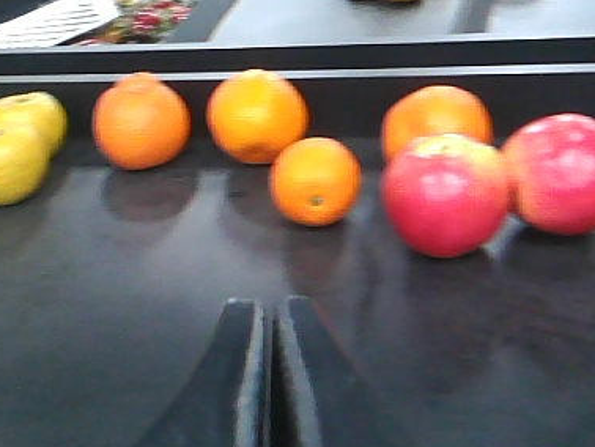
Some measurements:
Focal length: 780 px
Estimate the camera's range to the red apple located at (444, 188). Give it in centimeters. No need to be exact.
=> around 57cm
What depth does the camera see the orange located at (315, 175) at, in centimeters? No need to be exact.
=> around 63cm
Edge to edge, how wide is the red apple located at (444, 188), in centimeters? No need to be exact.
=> around 9cm
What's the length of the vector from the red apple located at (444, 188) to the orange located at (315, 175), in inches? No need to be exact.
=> around 4in
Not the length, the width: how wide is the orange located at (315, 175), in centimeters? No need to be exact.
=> around 7cm
